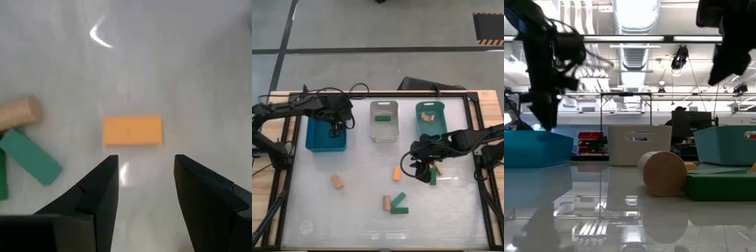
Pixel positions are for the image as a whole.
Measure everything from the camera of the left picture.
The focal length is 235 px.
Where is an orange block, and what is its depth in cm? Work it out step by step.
Pixel: (131, 132)
Edge pixels: (102, 130), (162, 130)
Size in the image = 162 - 102 = 60 px
Real size ≈ 6.1 cm
Depth = focal length × real size / size in the image = 235 × 6.1 / 60 = 23.9 cm
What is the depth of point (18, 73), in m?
0.281
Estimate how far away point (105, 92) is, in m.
0.260
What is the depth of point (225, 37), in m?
0.254
